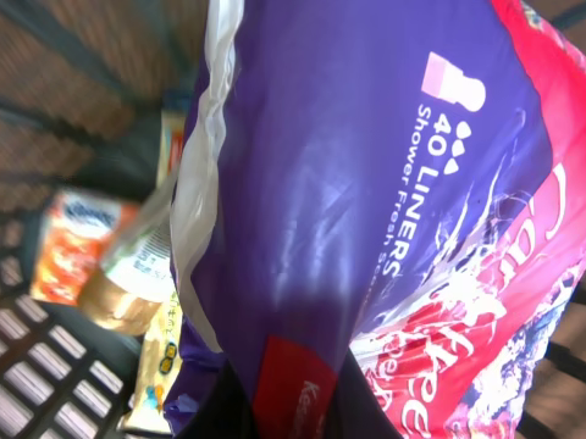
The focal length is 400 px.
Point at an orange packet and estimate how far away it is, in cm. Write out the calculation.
Position in the image: (86, 217)
Edge pixels: (68, 303), (96, 194)
Span in pixels = √((96 − 68)² + (303 − 194)²) = 113 px
Physical span ≈ 7.4 cm
Depth = focal length × physical span / span in pixels = 400 × 7.4 / 113 = 26.2 cm
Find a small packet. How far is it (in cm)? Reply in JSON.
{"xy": [159, 361], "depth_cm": 26.0}
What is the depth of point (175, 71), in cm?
25.4
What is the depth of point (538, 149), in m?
0.09
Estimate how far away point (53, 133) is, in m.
0.20
